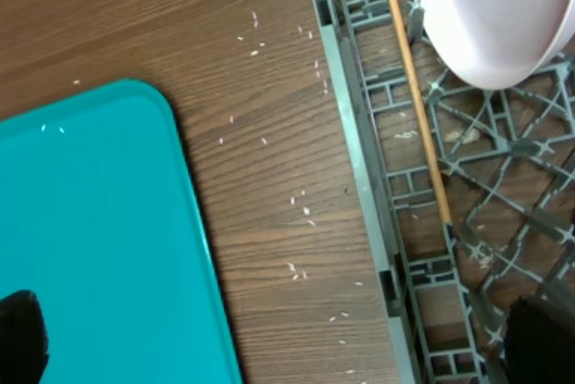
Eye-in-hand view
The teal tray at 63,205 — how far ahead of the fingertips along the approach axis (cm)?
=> 33.8 centimetres more.
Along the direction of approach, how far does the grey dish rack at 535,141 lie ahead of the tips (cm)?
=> 25.5 centimetres along the approach axis.
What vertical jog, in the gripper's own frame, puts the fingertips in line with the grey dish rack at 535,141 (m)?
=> It's 0.077 metres down.
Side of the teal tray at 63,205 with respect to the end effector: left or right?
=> Left for the teal tray at 63,205.
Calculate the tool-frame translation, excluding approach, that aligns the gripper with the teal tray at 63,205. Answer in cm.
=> Go 21.2 centimetres left and 18.7 centimetres down.
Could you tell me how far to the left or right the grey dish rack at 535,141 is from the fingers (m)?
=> Approximately 0.192 metres right.
